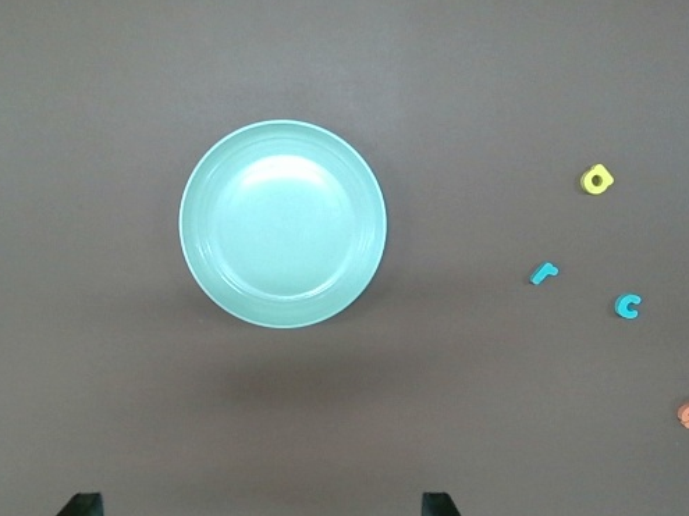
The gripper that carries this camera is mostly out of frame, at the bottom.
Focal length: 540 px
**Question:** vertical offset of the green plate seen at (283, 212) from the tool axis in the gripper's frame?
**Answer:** You'd move 11.7 centimetres up.

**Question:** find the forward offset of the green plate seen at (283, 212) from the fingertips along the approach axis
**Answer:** 37.9 centimetres in the pointing direction.

